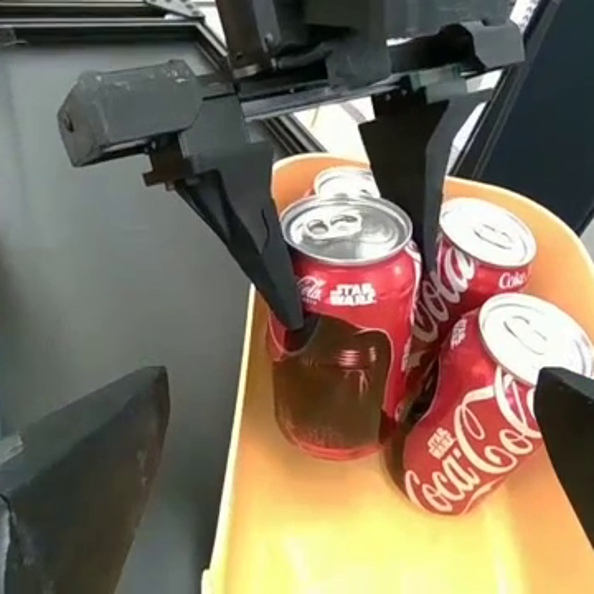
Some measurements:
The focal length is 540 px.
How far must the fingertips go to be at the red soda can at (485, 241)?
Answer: Measured at the fingertips, my distance to the red soda can at (485, 241) is 7.6 inches.
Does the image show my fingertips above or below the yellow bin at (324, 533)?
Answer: The fingertips appear above the yellow bin at (324, 533) in the image.
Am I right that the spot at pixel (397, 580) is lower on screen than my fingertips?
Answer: Yes.
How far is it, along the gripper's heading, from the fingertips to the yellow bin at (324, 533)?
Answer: The approach-axis offset between the TCP and the yellow bin is 4.8 inches.
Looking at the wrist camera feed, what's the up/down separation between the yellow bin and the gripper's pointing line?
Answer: In the eye-in-hand camera, the up/down gap between the gripper's aim and the yellow bin is 6.2 inches down.
